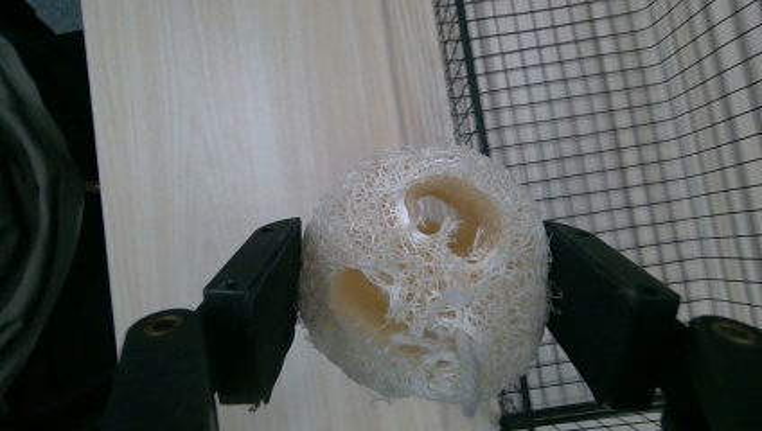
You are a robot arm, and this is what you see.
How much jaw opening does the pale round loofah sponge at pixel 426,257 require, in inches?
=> 2.2
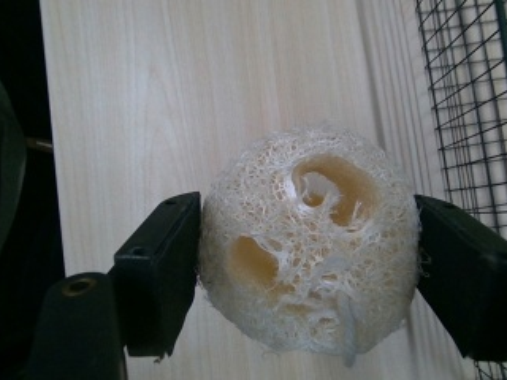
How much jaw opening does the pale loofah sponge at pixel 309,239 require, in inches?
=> 2.2
